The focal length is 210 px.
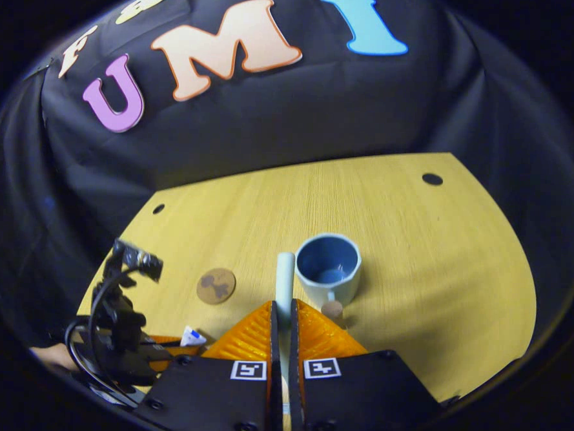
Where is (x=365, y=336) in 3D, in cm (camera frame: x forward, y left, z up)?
(22.4, -11.0, -18.9)

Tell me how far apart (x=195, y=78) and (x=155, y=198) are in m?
0.547

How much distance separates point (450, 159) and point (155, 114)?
899 millimetres

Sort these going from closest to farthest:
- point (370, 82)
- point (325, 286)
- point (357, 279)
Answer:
point (325, 286), point (357, 279), point (370, 82)

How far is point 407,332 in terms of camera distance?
0.676 ft

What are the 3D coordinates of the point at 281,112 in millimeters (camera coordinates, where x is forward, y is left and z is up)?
(469, 14, 298)

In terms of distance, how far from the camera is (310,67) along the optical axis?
0.369 m

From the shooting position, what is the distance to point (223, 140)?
0.540 metres

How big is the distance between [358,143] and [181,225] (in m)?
0.567

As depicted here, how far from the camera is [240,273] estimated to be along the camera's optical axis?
1.200 feet

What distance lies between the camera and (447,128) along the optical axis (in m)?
0.443

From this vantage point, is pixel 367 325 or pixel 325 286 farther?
pixel 367 325

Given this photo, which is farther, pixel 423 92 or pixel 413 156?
pixel 413 156

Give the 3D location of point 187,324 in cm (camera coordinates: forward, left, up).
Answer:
(29.3, 17.9, -22.5)

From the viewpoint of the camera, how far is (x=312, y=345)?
0.266 ft

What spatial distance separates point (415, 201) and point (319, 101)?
0.353 meters

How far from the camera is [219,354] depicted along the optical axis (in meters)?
0.070

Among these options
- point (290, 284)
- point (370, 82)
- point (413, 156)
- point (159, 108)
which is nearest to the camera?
point (290, 284)

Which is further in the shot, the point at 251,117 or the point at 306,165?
the point at 306,165

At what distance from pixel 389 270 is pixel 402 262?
1.12 inches

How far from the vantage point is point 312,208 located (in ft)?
1.498

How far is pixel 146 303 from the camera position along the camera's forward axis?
339 mm

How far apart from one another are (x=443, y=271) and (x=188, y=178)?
75.9 cm
